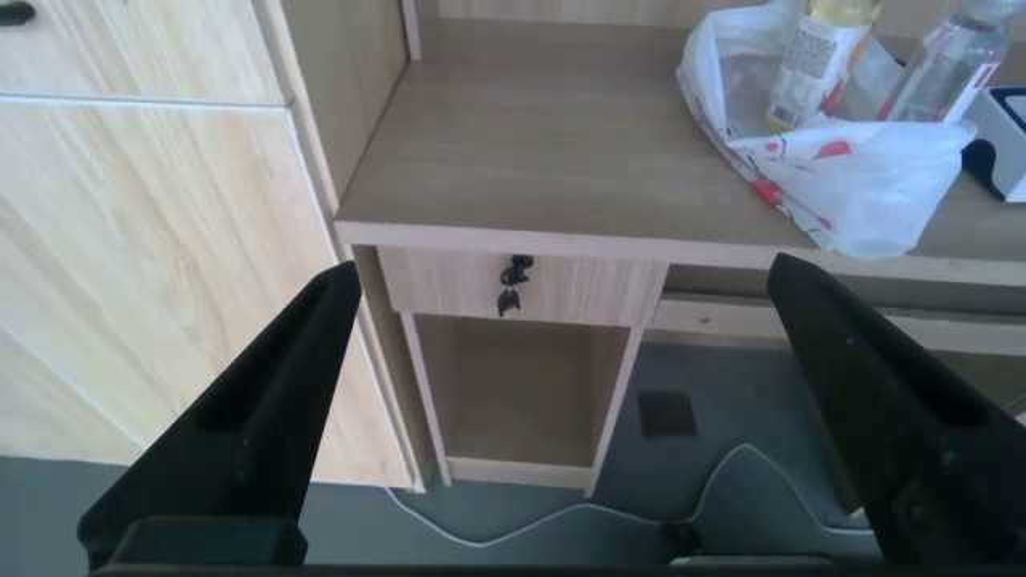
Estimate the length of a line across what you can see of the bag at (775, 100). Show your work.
Real size ≈ 28.0 cm
Endpoints: (689, 39), (934, 212)
Size in pixels = √((934 - 689)² + (212 - 39)²) = 300 px
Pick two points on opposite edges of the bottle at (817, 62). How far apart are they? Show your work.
Real size ≈ 6.5 cm
Endpoints: (788, 51), (849, 75)
Size in pixels = √((849 - 788)² + (75 - 51)²) = 66 px
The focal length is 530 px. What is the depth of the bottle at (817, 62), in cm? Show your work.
Distance = focal length · real size / size in pixels = 530 · 6.5 / 66 = 52.2 cm
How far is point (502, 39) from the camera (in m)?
0.741
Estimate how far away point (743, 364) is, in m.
1.195
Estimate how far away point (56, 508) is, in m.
1.040
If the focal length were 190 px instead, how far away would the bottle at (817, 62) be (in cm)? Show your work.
Distance = focal length · real size / size in pixels = 190 · 6.5 / 66 = 18.7 cm
